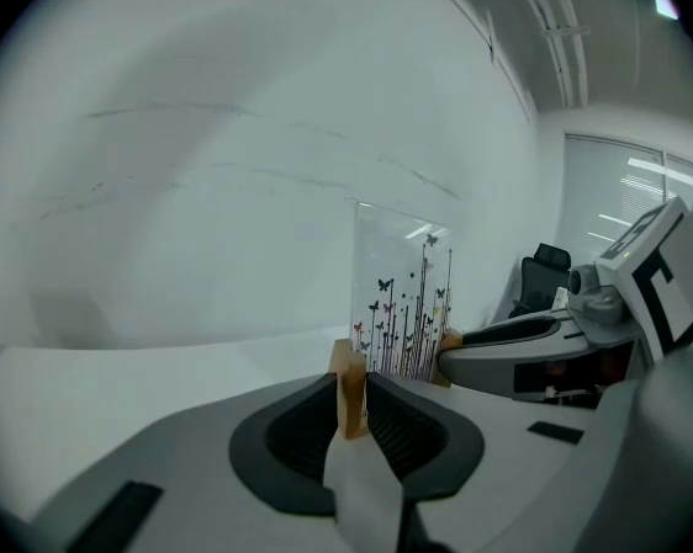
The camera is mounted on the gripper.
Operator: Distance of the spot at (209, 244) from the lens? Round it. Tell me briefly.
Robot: Looks like 0.29 m.
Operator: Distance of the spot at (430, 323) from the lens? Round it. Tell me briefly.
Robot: Looks like 0.13 m.
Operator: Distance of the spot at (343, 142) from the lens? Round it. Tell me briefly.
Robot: Looks like 0.35 m.
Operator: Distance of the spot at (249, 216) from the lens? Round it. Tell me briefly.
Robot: Looks like 0.31 m.
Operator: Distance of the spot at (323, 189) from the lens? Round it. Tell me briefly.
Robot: Looks like 0.36 m.
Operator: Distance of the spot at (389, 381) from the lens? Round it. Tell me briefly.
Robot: Looks like 0.09 m.
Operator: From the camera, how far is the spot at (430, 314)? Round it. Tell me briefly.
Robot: It's 0.13 m away.
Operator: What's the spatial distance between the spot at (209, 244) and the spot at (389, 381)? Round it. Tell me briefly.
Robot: It's about 0.35 m.
